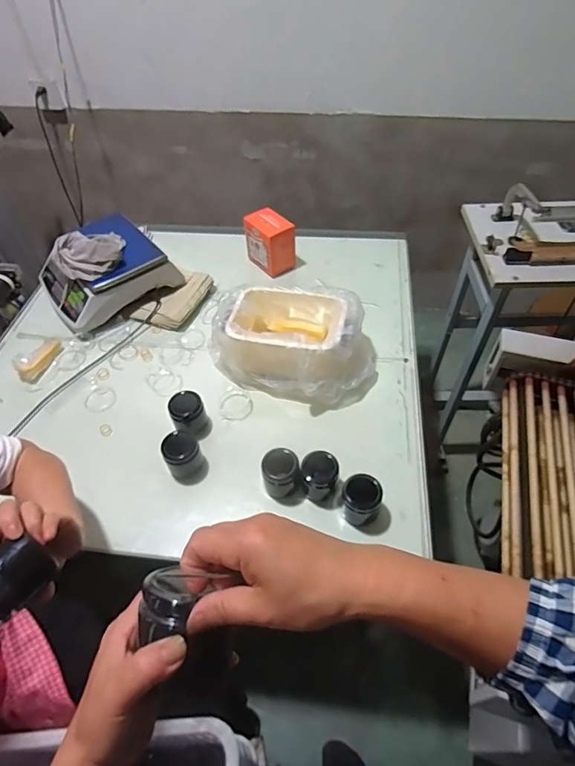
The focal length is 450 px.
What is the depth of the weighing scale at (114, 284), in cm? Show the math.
Endpoints: (54, 307), (164, 252)
True span: about 31.3 cm
Span in the image = sqrt((164 - 54)^2 + (307 - 252)^2) = 123 px
Depth = focal length * true span / span in the image = 450 * 31.3 / 123 = 114.5 cm
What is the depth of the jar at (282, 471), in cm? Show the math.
Endpoints: (280, 447), (280, 501)
True span: about 9.5 cm
Span in the image = 501 - 447 = 54 px
Depth = focal length * true span / span in the image = 450 * 9.5 / 54 = 79.2 cm
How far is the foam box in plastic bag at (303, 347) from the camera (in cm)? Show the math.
Endpoints: (210, 348), (374, 348)
True span: about 35.0 cm
Span in the image = 374 - 210 = 164 px
Depth = focal length * true span / span in the image = 450 * 35.0 / 164 = 96.0 cm
